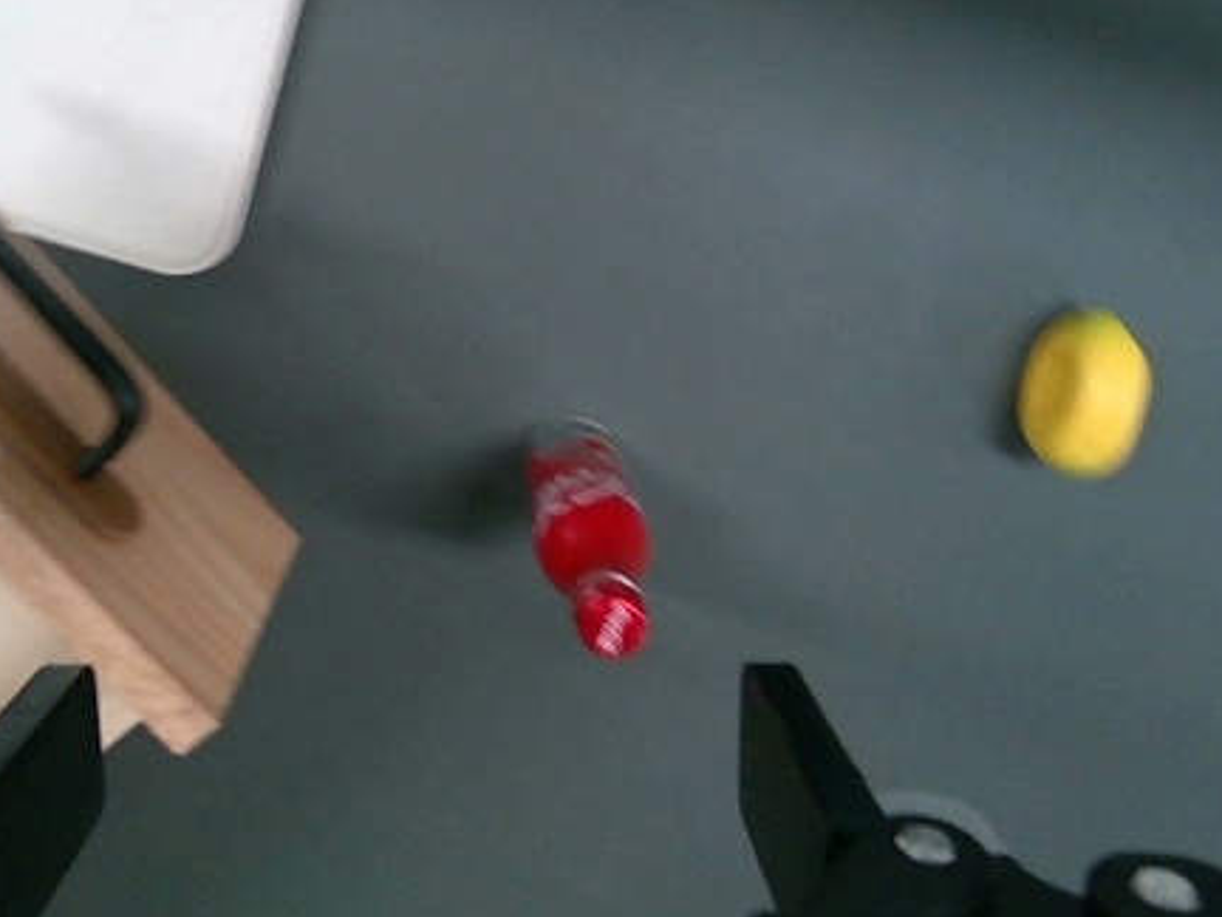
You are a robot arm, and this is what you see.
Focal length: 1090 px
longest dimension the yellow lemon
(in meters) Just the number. 0.085
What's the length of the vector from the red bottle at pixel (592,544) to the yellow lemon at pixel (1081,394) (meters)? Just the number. 0.275
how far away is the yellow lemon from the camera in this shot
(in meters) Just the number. 0.552
